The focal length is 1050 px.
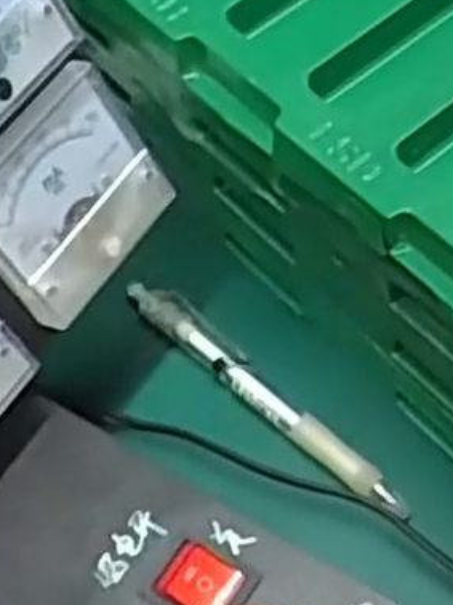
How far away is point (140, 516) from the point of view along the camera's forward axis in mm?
335

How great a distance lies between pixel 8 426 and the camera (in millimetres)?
361

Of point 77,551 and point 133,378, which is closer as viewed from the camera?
point 77,551

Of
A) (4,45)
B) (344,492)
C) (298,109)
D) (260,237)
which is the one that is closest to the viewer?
(4,45)

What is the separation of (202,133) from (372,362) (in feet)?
0.348

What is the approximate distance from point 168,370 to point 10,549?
110 mm

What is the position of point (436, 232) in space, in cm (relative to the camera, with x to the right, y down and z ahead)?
(6.2, -2.1, 31.1)

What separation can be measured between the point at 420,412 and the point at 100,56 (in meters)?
0.195

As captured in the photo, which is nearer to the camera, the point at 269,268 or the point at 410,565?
the point at 410,565

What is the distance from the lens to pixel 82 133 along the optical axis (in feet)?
1.125

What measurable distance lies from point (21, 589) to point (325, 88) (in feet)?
0.626

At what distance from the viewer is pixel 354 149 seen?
0.331 m

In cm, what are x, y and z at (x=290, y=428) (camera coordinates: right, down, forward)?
(2.4, 4.7, 39.4)

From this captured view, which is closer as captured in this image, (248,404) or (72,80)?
(72,80)

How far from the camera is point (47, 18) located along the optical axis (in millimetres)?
317

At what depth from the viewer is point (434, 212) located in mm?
317

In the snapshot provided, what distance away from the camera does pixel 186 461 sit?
1.324ft

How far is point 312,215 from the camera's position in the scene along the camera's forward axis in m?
0.365

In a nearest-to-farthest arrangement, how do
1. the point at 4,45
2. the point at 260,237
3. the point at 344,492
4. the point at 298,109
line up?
1. the point at 4,45
2. the point at 298,109
3. the point at 344,492
4. the point at 260,237

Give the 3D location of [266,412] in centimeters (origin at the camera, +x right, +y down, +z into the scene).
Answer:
(1.5, 4.2, 40.0)

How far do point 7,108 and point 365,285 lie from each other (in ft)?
0.428

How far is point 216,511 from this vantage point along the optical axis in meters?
0.334

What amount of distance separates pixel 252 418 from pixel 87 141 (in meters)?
0.123
